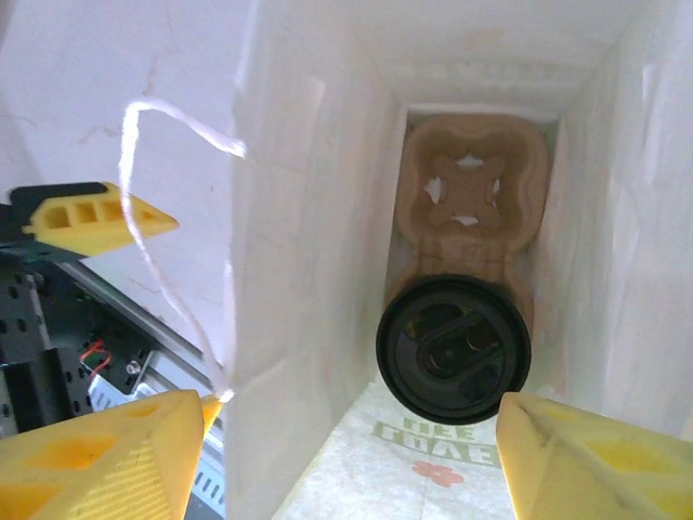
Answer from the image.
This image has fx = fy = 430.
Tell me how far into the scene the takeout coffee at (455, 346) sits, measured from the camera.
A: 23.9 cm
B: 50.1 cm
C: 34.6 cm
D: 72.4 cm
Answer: A
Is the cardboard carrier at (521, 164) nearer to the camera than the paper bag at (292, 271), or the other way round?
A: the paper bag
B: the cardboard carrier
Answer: A
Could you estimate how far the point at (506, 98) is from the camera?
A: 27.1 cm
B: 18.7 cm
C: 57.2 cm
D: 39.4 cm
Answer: A
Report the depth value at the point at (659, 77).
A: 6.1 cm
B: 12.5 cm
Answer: B
